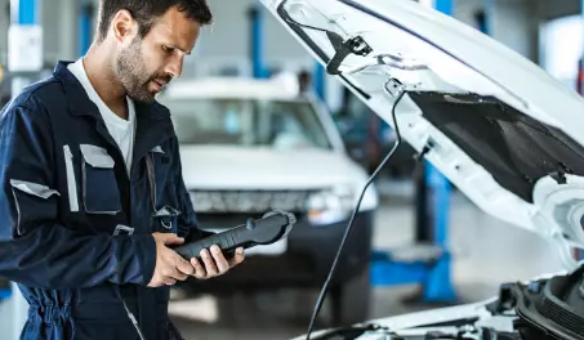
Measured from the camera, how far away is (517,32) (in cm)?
2220

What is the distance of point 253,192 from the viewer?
5.46 metres

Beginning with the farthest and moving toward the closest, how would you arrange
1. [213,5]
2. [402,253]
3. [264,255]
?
1. [213,5]
2. [402,253]
3. [264,255]

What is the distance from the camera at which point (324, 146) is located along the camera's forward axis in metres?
6.44

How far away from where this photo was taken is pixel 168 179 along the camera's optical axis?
2.35 m

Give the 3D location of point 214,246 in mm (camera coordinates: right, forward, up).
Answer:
(-174, 2064, -172)

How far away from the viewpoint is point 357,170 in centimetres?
580

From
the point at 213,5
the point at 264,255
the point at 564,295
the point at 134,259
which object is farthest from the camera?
the point at 213,5

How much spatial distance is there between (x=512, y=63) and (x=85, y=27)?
46.8 feet

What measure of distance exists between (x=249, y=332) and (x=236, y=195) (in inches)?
39.9

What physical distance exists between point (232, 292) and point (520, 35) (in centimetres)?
1685

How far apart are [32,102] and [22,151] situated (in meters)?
0.13

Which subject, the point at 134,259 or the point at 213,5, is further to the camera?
the point at 213,5

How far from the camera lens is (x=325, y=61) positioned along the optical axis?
2440 mm

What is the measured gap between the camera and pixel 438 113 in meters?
2.36

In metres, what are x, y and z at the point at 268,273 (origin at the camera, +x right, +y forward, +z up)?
(-0.14, 5.39, -0.61)

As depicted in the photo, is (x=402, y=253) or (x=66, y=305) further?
(x=402, y=253)

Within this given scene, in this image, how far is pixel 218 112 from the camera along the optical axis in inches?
260

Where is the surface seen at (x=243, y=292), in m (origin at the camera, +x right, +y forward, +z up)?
(-0.39, 7.23, -0.97)

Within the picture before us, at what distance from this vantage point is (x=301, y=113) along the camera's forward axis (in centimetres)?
664

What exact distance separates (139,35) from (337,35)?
18.8 inches

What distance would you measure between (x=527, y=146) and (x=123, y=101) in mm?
1002

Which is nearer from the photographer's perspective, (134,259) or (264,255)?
(134,259)
